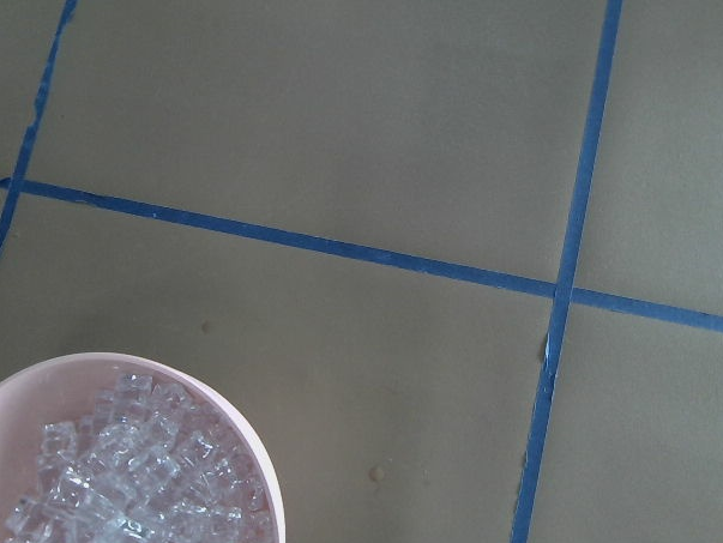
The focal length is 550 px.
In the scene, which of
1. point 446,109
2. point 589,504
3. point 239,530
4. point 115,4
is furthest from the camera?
point 115,4

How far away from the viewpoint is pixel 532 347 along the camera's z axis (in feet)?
1.202

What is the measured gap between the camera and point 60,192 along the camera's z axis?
41.4cm

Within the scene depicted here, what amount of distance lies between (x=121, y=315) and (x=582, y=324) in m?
0.319

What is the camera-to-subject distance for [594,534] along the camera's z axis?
349 millimetres

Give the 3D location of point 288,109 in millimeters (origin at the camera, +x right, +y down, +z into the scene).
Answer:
(-53, -118, 404)

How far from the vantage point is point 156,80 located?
1.369 feet

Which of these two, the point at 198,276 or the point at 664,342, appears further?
the point at 198,276

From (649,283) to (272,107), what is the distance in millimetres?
288

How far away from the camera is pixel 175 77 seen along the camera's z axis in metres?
0.416

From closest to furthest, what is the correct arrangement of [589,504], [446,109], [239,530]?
[239,530] < [589,504] < [446,109]

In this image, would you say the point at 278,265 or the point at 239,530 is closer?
the point at 239,530

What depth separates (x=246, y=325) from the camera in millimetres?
388

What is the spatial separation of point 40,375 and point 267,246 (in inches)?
6.28

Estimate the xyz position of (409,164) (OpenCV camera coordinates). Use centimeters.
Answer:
(3.4, -7.5, 39.0)

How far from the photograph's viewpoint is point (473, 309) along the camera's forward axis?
0.373 meters

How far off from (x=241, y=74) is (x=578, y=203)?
259mm

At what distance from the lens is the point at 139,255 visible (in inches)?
15.82

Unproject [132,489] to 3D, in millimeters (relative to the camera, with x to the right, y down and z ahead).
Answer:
(-137, 130, 332)

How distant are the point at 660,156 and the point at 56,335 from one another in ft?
1.444

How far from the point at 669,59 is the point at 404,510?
0.355 meters

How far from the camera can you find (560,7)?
393 mm

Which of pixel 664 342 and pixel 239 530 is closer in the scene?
pixel 239 530
